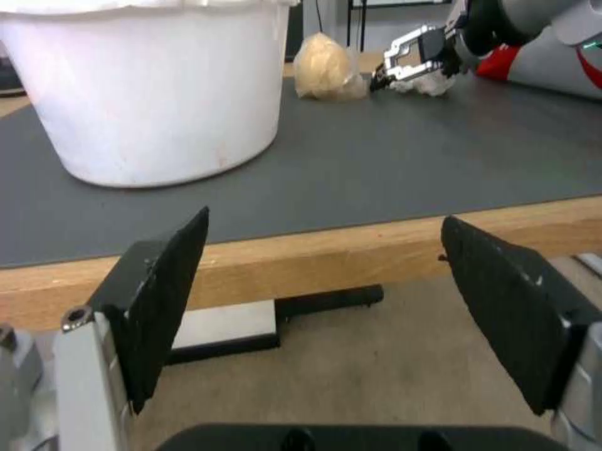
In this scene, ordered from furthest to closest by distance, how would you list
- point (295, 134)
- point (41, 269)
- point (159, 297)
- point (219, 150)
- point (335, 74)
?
point (335, 74)
point (295, 134)
point (219, 150)
point (41, 269)
point (159, 297)

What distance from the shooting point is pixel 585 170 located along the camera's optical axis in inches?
9.28

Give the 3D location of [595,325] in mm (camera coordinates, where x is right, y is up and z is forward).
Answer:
(70, -18, 71)

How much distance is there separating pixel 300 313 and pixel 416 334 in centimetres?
46.2

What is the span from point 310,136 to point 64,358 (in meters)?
0.258

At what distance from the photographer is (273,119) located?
10.13 inches

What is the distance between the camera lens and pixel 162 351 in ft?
0.301

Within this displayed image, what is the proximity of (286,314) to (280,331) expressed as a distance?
0.250 feet

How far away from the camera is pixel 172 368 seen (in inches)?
42.82

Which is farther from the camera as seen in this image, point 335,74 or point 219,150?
point 335,74

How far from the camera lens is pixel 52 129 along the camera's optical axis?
0.697 feet

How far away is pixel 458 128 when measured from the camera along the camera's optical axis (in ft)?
1.023

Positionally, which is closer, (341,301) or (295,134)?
(295,134)

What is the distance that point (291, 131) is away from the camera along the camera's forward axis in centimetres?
31.2

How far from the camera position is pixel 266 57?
220 millimetres

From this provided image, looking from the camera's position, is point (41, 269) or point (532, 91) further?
point (532, 91)

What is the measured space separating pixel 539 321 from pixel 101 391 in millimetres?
105

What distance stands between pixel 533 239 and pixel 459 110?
0.210 m

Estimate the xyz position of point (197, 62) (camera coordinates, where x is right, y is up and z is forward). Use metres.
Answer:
(-0.062, 0.074, 0.185)

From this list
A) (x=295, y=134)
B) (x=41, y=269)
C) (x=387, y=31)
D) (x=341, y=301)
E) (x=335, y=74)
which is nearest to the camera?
(x=41, y=269)

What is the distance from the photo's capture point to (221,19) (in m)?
0.183

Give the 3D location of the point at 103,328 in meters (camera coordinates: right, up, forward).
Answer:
(-0.046, -0.018, 0.072)

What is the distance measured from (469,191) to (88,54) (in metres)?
0.249
